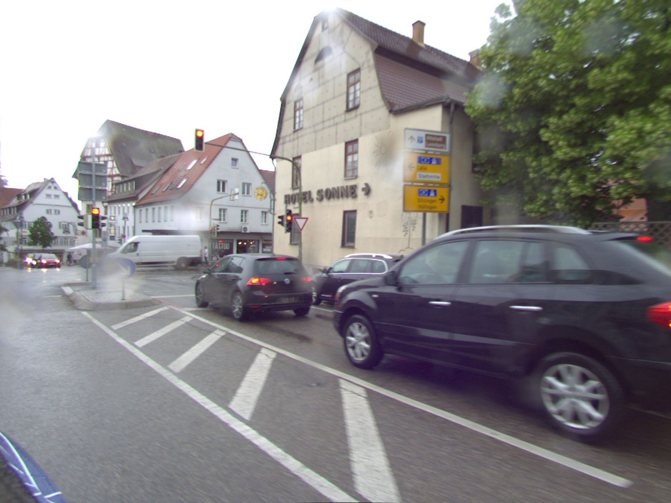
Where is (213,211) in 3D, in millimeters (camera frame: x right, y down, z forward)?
(-11332, -3605, 39270)

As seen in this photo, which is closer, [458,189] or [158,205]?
[458,189]

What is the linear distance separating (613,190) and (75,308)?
14.2 metres

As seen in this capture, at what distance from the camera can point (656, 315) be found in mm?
2825

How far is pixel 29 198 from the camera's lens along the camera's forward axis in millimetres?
80344

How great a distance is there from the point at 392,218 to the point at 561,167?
6.73 meters

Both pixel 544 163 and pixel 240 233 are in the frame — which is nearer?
pixel 544 163

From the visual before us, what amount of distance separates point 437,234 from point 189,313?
7.01m

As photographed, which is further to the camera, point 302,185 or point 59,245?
point 59,245

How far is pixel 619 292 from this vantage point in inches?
123

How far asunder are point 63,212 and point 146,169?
34.6 metres

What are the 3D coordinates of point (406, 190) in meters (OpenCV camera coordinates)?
(2.29, -1.92, 13.43)

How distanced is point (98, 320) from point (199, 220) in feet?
102

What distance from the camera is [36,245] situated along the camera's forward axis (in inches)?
2845

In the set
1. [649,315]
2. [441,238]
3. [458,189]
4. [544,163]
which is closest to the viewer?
[649,315]

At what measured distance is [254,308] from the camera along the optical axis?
8803 mm

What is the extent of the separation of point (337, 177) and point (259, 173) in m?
24.4

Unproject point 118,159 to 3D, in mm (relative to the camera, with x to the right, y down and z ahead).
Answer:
(-32971, -13557, 64800)

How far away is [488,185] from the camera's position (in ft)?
51.7

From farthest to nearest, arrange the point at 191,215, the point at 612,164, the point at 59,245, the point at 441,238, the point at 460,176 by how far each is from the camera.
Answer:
the point at 59,245
the point at 191,215
the point at 460,176
the point at 612,164
the point at 441,238

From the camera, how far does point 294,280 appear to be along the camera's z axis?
9.15 m

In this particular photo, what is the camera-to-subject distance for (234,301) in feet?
30.3

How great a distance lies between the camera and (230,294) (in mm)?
9432
